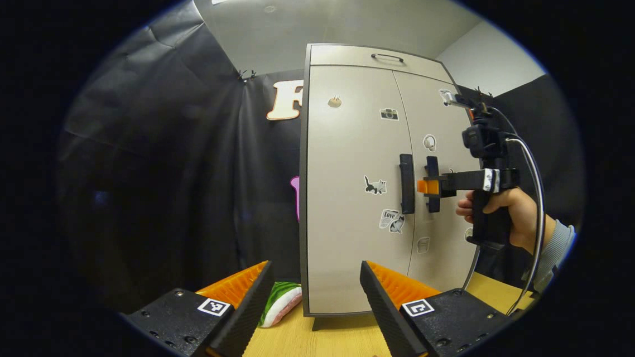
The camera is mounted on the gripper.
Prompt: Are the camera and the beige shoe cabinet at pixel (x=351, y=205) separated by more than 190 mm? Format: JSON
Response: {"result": true}

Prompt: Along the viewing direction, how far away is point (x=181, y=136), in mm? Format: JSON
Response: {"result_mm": 436}

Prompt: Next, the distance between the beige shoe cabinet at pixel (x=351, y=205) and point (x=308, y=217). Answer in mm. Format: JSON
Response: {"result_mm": 97}

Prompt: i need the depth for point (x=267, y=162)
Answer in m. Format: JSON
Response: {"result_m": 0.816}

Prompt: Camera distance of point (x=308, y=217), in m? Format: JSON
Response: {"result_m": 0.373}

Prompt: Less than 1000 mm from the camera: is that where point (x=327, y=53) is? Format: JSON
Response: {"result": true}

